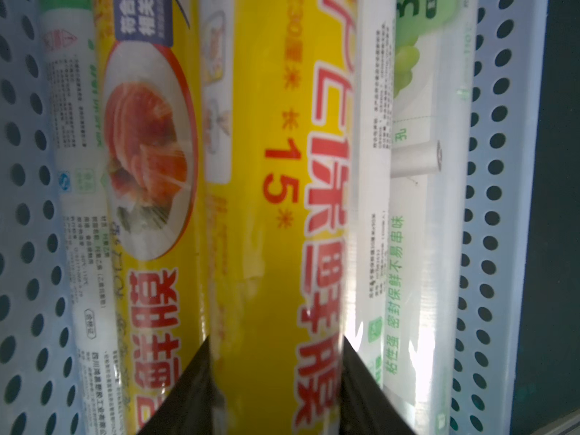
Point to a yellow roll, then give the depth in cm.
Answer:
(271,226), 6.1 cm

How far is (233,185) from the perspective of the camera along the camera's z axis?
61mm

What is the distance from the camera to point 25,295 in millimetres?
91

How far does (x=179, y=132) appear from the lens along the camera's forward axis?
0.278 ft

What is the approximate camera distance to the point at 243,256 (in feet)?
0.204

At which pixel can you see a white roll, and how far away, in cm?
[373, 188], 10.1 cm

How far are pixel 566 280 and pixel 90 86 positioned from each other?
19.33 inches

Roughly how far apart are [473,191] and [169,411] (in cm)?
19.0

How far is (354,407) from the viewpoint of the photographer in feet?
0.237

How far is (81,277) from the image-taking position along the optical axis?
0.104 m

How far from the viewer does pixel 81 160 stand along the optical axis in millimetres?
98

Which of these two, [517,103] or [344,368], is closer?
[344,368]

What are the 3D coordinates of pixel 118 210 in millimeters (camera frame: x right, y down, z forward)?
(-62, -2, 84)

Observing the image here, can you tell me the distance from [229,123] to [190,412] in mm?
68

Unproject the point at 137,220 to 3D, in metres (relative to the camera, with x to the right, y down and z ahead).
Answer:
(-0.054, 0.001, 0.084)

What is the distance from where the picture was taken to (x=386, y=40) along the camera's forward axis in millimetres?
97

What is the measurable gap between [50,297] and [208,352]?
8.3 centimetres

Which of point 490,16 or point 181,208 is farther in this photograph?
point 490,16

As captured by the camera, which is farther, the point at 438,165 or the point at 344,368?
the point at 438,165
